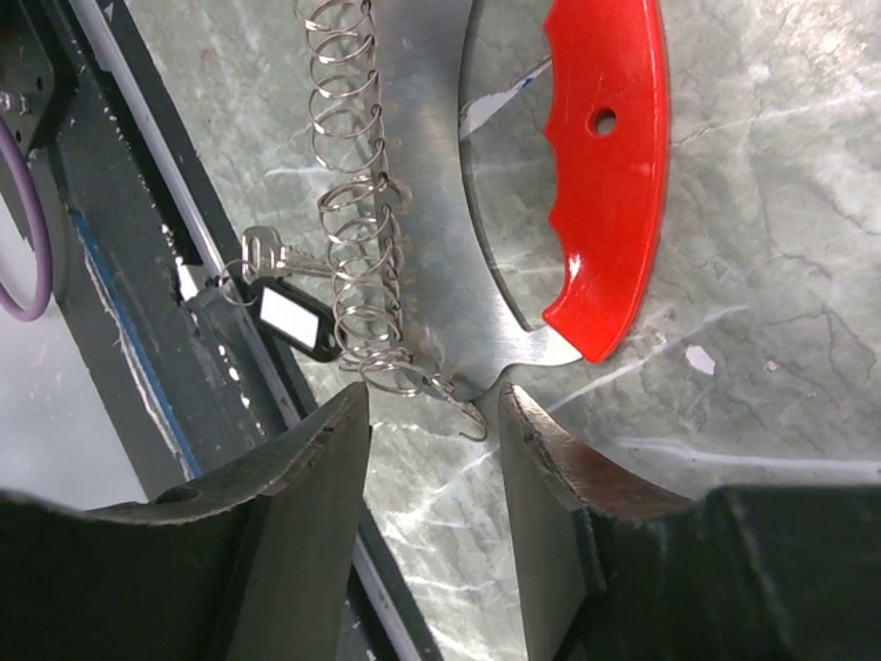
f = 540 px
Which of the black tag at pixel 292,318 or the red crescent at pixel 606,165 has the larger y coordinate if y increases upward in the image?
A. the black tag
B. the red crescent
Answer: B. the red crescent
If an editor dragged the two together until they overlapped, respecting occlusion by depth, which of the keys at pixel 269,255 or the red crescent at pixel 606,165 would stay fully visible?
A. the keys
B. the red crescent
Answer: B. the red crescent
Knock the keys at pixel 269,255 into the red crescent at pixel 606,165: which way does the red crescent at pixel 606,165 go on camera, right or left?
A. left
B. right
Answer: B. right
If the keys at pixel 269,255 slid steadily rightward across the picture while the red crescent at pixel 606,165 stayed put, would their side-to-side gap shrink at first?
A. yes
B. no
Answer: A. yes
